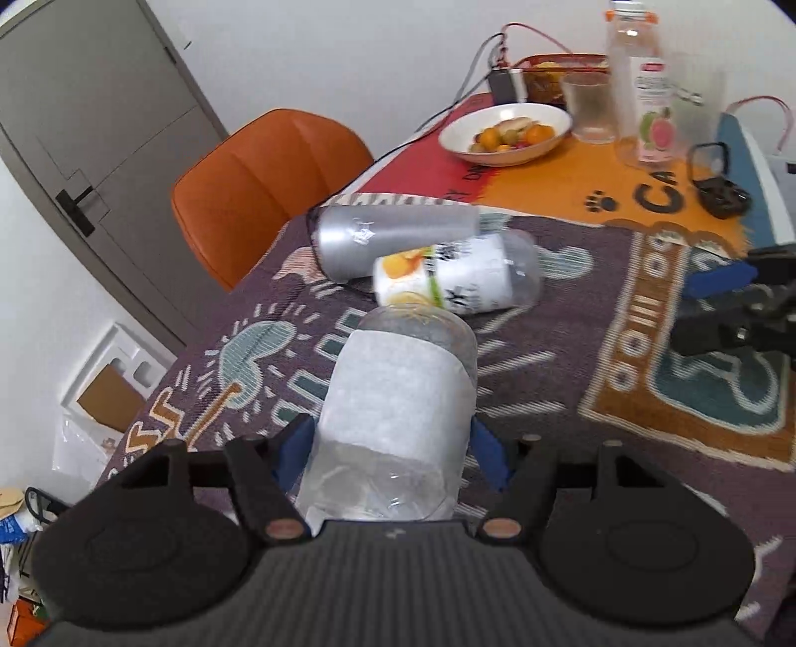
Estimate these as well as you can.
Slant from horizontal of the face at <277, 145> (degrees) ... 63
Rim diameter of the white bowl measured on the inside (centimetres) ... 18
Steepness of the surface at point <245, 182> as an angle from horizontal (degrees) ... 71
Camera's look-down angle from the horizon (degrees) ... 45
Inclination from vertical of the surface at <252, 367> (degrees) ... 90
